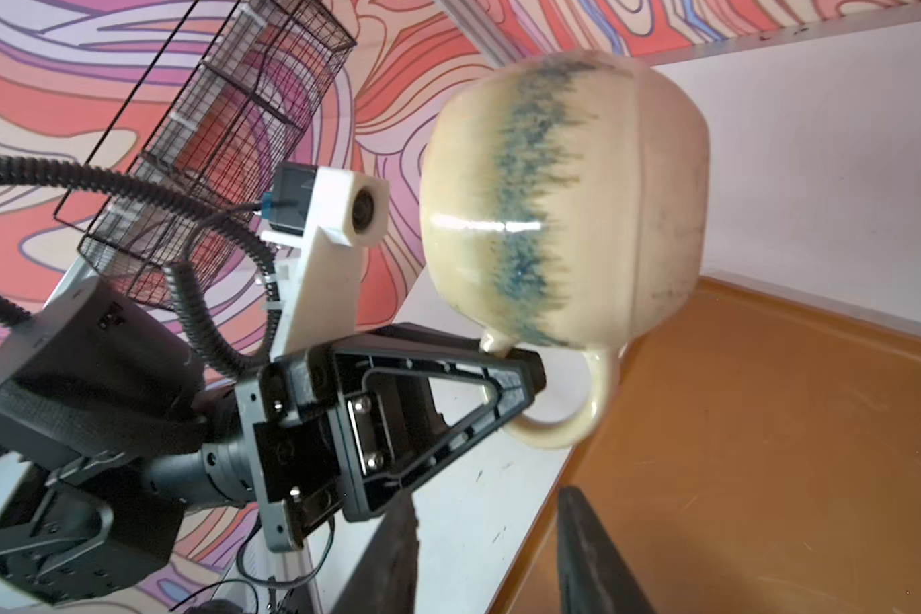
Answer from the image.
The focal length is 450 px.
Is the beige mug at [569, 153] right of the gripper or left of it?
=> right
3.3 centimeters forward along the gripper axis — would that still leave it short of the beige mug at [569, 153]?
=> yes
